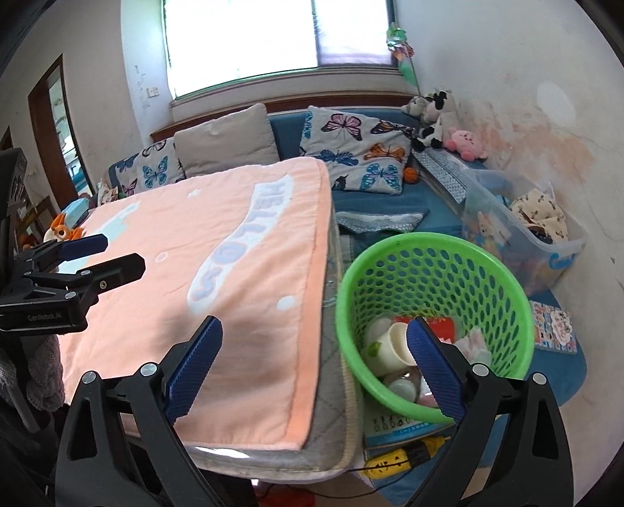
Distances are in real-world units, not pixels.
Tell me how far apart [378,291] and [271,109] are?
1.490 meters

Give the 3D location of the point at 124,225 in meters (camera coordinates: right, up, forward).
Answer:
(-0.518, 0.077, 0.518)

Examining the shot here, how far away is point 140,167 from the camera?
1184mm

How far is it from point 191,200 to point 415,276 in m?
0.531

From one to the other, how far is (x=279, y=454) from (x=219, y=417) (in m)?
0.066

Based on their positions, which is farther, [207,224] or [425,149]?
[425,149]

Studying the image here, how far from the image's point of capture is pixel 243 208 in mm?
479

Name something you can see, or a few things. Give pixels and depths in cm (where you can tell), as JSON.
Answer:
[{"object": "green perforated basket", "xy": [485, 269], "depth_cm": 29.9}, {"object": "clear storage box", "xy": [520, 234]}, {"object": "yellow power strip", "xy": [394, 461]}, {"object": "red packet", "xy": [443, 325], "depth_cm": 34.3}]

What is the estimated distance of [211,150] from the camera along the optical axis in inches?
46.22

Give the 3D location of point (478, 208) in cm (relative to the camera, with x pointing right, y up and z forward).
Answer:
(54.6, 14.7, 64.8)

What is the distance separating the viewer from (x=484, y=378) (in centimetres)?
5.8

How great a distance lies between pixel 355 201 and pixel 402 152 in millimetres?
433

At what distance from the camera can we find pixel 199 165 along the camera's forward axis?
122.4 centimetres

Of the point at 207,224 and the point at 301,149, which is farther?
the point at 301,149

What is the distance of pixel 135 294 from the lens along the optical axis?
1.023ft

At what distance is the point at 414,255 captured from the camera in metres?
0.355

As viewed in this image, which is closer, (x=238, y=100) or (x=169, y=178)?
(x=169, y=178)

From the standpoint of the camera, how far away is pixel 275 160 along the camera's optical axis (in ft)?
4.093
